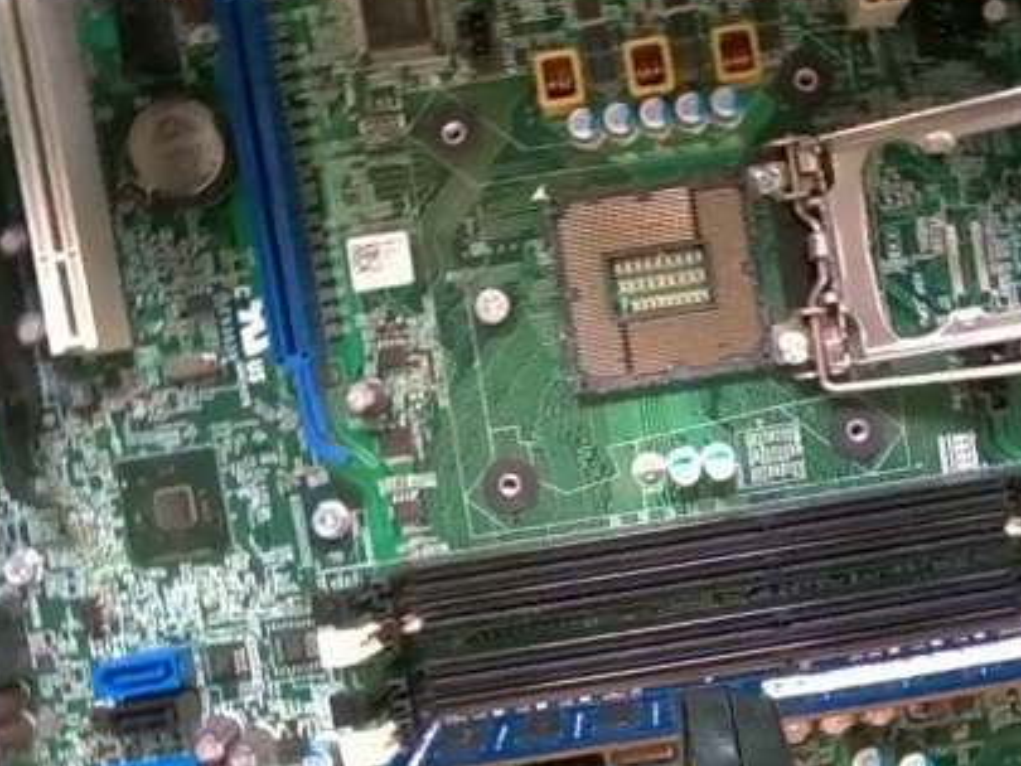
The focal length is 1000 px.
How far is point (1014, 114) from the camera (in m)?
0.192
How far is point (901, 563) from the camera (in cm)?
21.4
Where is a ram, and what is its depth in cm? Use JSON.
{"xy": [911, 686], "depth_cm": 18.5}
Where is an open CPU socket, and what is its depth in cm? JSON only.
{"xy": [659, 283], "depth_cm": 21.1}
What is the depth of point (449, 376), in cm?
21.2
